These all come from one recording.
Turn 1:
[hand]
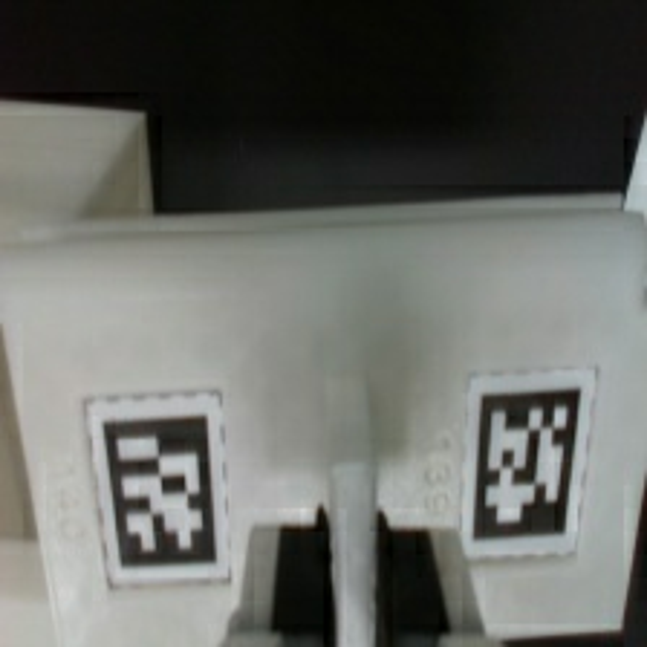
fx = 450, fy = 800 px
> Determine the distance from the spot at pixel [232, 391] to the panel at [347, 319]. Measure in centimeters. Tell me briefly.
About 2.3 cm.
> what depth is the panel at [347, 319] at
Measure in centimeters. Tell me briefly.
8.3 cm or so.
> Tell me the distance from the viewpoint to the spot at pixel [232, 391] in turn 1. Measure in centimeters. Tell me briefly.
Close to 8.5 cm.
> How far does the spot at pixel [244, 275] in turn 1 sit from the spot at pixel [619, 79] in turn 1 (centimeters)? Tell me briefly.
Looks like 13.2 cm.
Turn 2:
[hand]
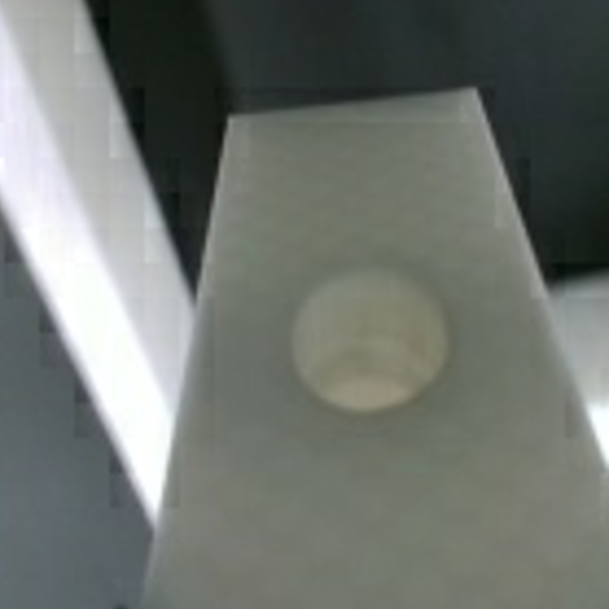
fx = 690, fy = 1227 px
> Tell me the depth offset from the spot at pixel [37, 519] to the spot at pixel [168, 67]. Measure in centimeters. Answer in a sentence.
My estimate is -10.1 cm.
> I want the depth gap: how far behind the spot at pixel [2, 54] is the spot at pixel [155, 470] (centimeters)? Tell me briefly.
Roughly 6.1 cm farther from the camera.
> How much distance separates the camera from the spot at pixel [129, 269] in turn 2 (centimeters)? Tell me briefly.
Around 20.5 cm.
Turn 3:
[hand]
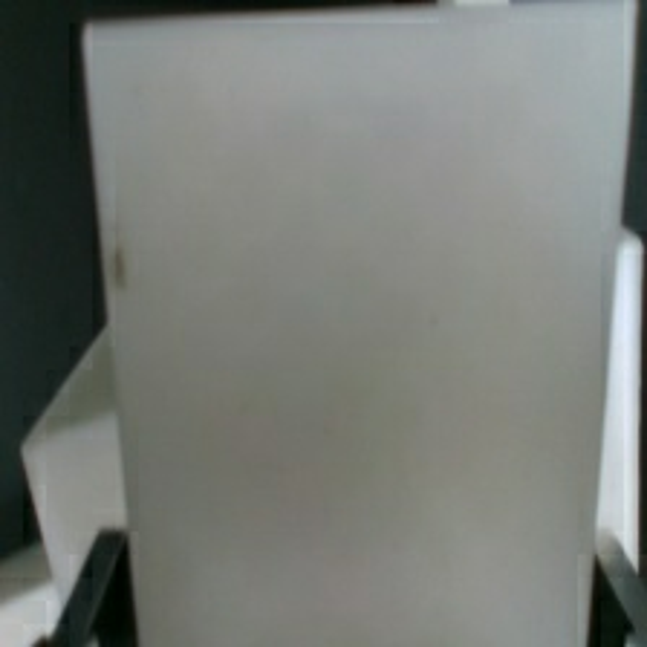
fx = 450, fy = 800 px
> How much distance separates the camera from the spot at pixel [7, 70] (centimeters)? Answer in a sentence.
The spot at pixel [7, 70] sits about 21.0 cm away.
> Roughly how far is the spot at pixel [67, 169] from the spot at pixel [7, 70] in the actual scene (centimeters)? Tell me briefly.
Estimated: 3.5 cm.
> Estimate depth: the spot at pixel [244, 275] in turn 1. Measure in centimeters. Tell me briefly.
Depth: 8.0 cm.
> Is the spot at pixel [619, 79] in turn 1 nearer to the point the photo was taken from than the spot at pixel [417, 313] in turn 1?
no
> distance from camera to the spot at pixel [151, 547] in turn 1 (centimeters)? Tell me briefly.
9.2 cm.
